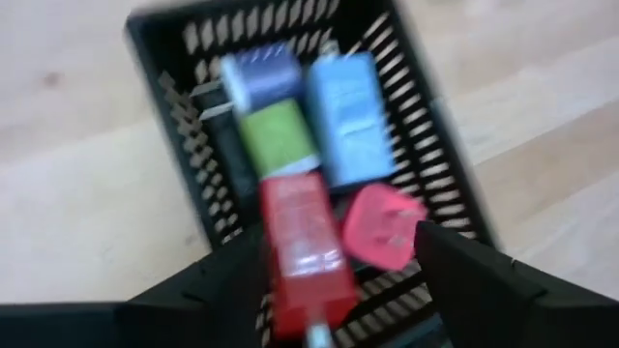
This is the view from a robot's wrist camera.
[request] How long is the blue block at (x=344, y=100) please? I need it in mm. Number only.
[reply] 57
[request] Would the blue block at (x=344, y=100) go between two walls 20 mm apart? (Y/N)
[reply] N.
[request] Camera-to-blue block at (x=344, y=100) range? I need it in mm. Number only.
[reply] 139
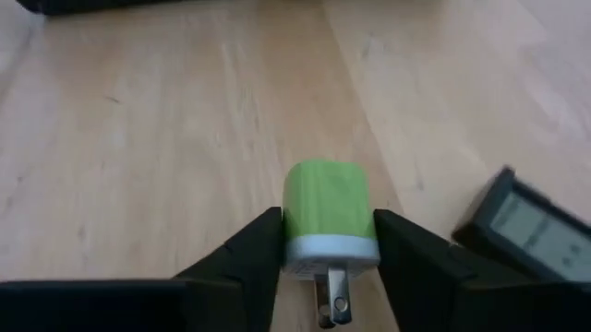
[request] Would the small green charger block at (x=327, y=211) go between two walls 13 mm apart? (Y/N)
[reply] N.
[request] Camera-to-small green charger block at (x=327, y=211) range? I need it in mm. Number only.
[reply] 91
